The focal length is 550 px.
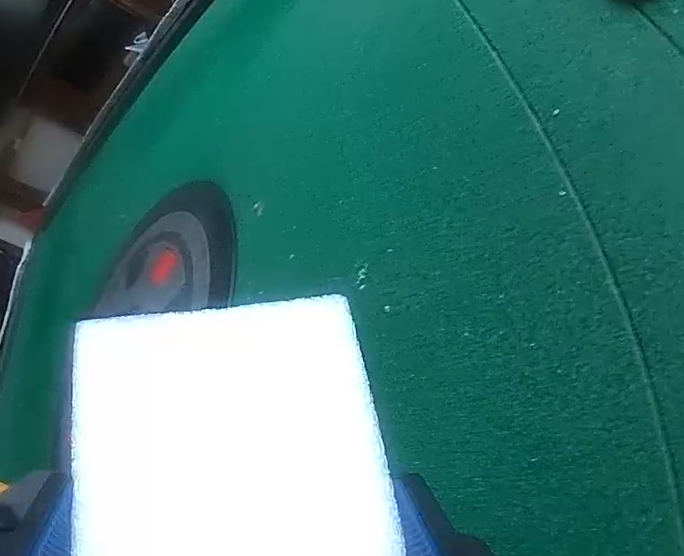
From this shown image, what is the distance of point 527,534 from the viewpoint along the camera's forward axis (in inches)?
4.48

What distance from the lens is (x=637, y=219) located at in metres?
0.127

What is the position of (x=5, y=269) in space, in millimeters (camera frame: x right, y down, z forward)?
(-1332, -66, 1923)

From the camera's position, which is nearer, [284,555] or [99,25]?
[284,555]

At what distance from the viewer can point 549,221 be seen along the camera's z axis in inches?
5.84

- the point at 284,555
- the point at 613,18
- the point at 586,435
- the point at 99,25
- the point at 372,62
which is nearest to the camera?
the point at 284,555

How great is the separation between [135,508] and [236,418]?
0.028 metres

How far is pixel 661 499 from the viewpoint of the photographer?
9.6 cm

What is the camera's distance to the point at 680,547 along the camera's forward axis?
0.088 meters

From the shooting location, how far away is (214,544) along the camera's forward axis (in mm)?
94

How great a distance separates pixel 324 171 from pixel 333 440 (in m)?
0.154

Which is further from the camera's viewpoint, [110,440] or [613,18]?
[613,18]

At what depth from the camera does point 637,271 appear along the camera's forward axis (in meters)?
0.123

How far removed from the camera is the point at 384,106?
22.8cm

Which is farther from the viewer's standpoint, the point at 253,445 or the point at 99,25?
the point at 99,25

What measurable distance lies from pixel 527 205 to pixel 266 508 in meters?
0.111

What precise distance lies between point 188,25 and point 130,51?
2066 millimetres

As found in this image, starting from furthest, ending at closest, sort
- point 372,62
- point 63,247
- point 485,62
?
point 63,247 > point 372,62 > point 485,62

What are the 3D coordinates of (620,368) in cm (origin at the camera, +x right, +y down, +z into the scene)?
(6.6, 1.8, 11.7)

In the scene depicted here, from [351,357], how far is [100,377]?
0.056 metres

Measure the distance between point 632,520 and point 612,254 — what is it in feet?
0.210

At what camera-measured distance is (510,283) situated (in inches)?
5.91

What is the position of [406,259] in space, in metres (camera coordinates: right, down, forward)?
(0.022, -0.006, 0.183)
